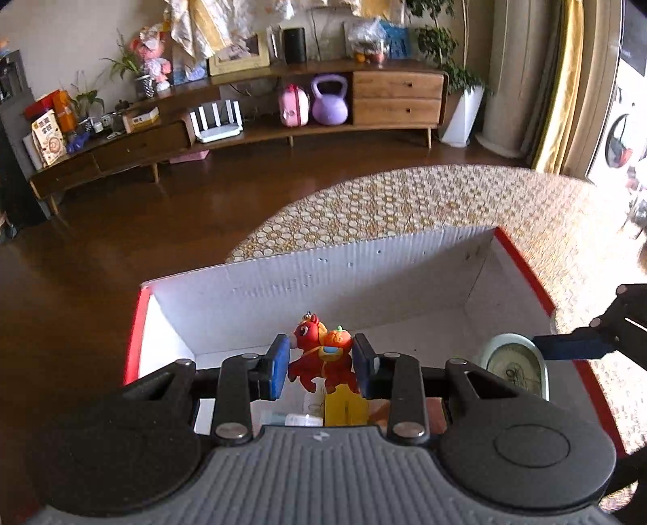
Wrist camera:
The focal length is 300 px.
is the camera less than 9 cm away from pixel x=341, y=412 no
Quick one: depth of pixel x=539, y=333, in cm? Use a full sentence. The camera sees pixel x=539, y=333 at a depth of 17.1 cm.
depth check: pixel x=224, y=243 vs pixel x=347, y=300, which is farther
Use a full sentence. Checking pixel x=224, y=243 against pixel x=347, y=300, the farther from the camera turns out to be pixel x=224, y=243.
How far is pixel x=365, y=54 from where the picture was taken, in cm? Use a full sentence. The z-distance from the camera to pixel x=365, y=54 is 125.5 cm.
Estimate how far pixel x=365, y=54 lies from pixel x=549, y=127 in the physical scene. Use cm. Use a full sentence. The 3D distance between pixel x=549, y=127 and pixel x=365, y=54 comes to 106.9 cm.
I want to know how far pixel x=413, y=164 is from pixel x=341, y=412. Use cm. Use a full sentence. Pixel x=413, y=164 and pixel x=341, y=412 are 149.0 cm apart.
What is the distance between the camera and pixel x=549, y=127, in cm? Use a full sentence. From the viewpoint of this photo, pixel x=549, y=127 is 115.8 cm away.
